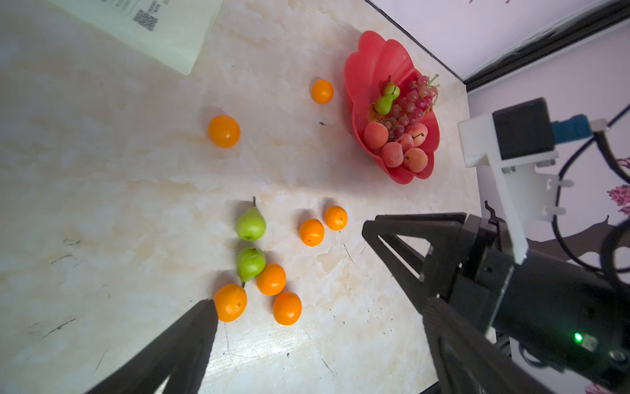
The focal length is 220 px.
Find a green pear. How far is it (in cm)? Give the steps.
Location: (250, 225)
Edges: (238, 233), (263, 217)
Span in the image = √((263 − 238)² + (233 − 217)²) = 30 px
Physical span ≈ 3.0 cm
Distance = focal length × physical span / span in the image = 220 × 3.0 / 30 = 22.0 cm
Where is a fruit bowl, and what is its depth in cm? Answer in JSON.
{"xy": [381, 60], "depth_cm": 40.9}
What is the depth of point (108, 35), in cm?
20.9
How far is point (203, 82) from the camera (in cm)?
25.2
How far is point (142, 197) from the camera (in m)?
0.206
